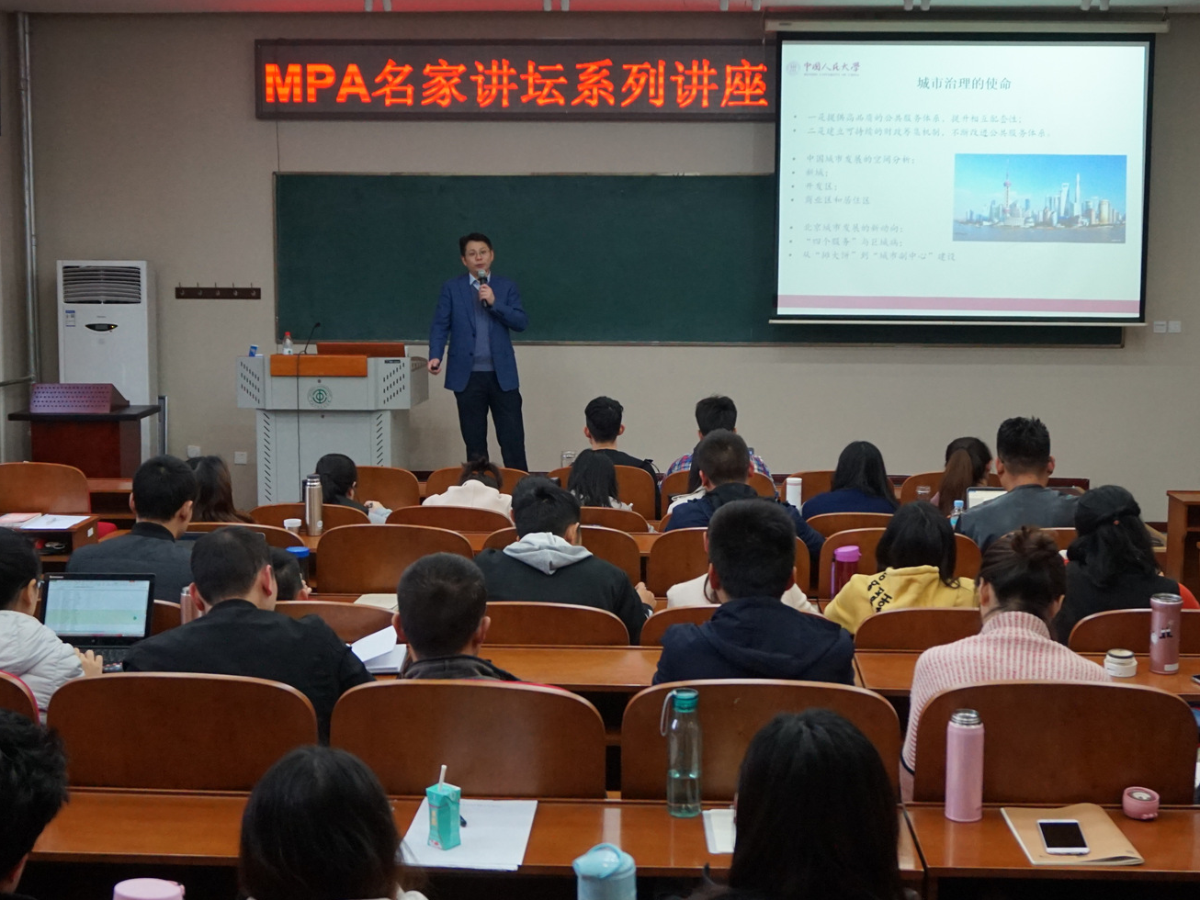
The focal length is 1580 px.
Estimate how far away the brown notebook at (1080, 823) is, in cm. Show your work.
Edge pixels: (1001, 811), (1142, 861)
Actual size ≈ 25.6 cm
Size in pixels = √((1142 − 1001)² + (861 − 811)²) = 150 px
Distance = focal length × actual size ÷ size in pixels = 1580 × 25.6 ÷ 150 = 269.7 cm
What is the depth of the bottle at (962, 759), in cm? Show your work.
Edge pixels: (966, 709), (963, 822)
Actual size ≈ 19.7 cm
Size in pixels = √((966 − 963)² + (822 − 709)²) = 113 px
Distance = focal length × actual size ÷ size in pixels = 1580 × 19.7 ÷ 113 = 275.5 cm
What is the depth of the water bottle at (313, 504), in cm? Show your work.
Edge pixels: (312, 473), (314, 536)
Actual size ≈ 23.8 cm
Size in pixels = √((314 − 312)² + (536 − 473)²) = 63 px
Distance = focal length × actual size ÷ size in pixels = 1580 × 23.8 ÷ 63 = 596.9 cm
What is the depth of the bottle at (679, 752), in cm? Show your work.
Edge pixels: (678, 688), (689, 817)
Actual size ≈ 22.7 cm
Size in pixels = √((689 − 678)² + (817 − 688)²) = 129 px
Distance = focal length × actual size ÷ size in pixels = 1580 × 22.7 ÷ 129 = 278.0 cm
